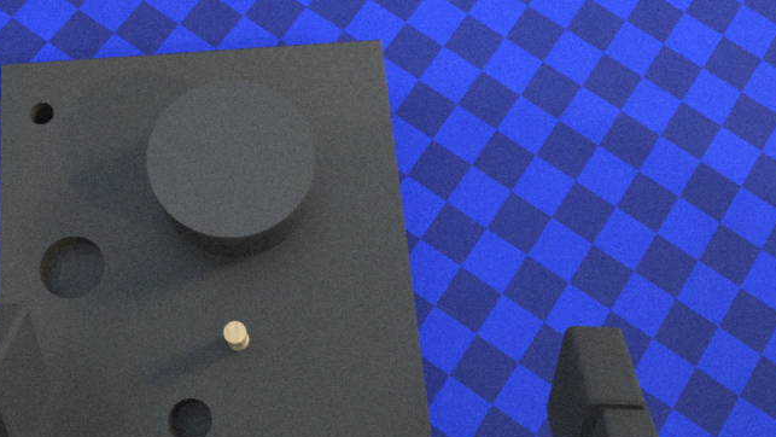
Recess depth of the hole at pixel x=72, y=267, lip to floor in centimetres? about 0.5 cm
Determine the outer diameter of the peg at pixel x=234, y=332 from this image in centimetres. about 0.4 cm
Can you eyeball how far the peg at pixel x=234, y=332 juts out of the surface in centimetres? about 1.0 cm
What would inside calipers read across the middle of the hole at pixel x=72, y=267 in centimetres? about 1.3 cm
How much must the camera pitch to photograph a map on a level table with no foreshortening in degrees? about 18°
